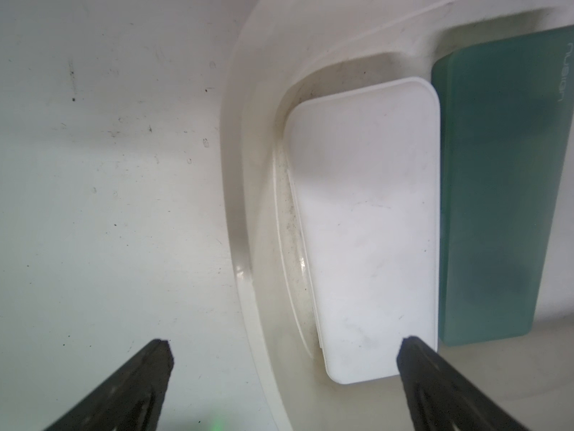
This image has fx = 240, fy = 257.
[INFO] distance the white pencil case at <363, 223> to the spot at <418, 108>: 6.9 cm
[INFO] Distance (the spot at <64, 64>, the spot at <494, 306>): 33.1 cm
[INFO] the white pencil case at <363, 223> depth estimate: 15.5 cm
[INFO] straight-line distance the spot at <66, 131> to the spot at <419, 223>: 24.0 cm
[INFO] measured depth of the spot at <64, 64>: 14.8 cm
